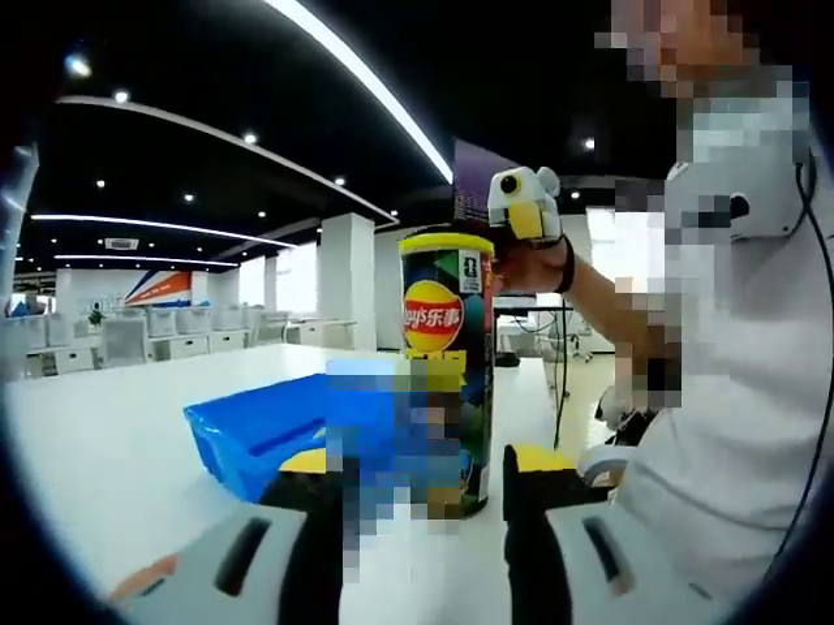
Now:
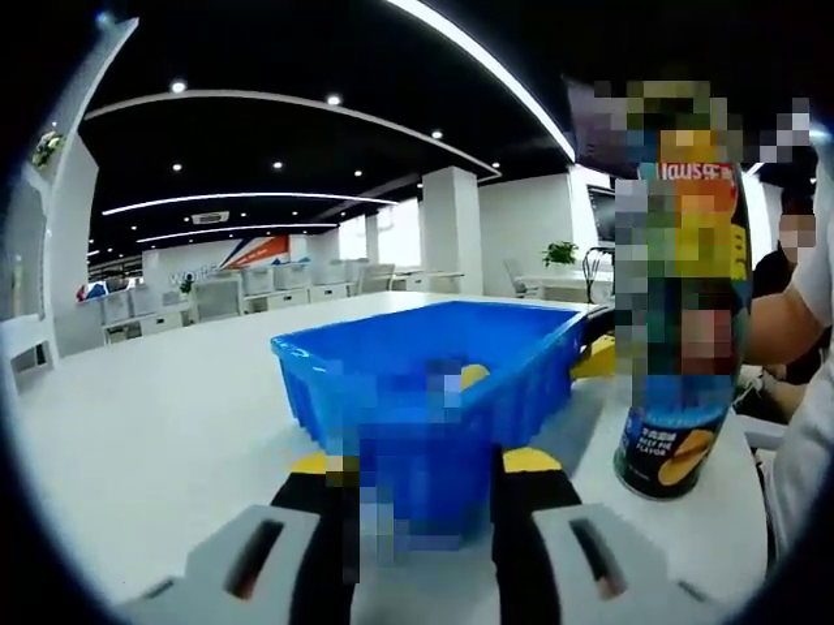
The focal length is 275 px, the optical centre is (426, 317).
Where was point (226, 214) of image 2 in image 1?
[135, 242]
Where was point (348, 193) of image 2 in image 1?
[251, 233]
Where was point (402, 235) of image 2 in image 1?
[299, 279]
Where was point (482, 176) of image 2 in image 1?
[380, 223]
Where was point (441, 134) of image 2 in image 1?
[343, 181]
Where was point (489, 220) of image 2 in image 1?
[383, 268]
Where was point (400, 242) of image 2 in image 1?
[297, 287]
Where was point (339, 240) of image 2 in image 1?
[239, 280]
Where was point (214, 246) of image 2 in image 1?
[122, 274]
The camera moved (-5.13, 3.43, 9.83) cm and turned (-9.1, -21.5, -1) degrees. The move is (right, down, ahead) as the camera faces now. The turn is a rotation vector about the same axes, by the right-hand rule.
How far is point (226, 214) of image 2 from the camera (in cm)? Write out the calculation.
Match in image 1: (135, 242)
Lens distortion: too large to triangulate
Depth by eye: about 465.8 cm
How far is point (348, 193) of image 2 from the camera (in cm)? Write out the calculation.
Match in image 1: (251, 233)
Lens distortion: too large to triangulate
Depth by eye: about 532.7 cm
